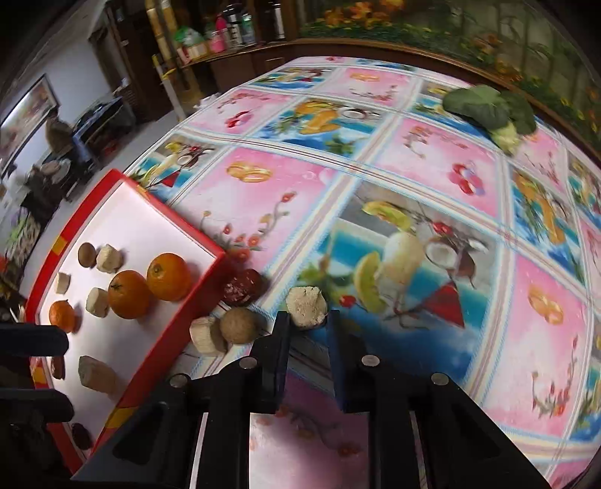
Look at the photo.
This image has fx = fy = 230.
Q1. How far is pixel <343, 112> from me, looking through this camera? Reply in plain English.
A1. Pixel <343, 112> appears at a camera distance of 246 mm.

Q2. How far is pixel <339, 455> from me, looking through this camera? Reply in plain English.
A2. Pixel <339, 455> appears at a camera distance of 89 mm.

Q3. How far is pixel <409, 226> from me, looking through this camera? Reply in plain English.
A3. Pixel <409, 226> appears at a camera distance of 153 mm.

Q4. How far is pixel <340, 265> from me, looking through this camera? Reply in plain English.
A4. Pixel <340, 265> appears at a camera distance of 146 mm.

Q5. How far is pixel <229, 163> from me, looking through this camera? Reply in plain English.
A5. Pixel <229, 163> appears at a camera distance of 216 mm.

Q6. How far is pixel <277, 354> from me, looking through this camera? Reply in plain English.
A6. Pixel <277, 354> appears at a camera distance of 82 mm.

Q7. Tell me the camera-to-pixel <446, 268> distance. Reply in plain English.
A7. In this image, the depth of pixel <446, 268> is roughly 134 mm.

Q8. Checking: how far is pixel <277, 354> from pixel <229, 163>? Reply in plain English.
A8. The vector from pixel <277, 354> to pixel <229, 163> has a length of 201 mm.

